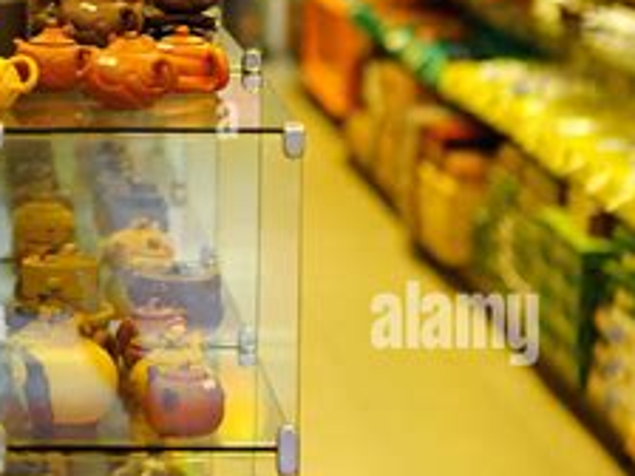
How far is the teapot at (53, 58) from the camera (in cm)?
293.8
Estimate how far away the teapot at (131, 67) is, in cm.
286.5
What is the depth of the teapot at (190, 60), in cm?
290.6
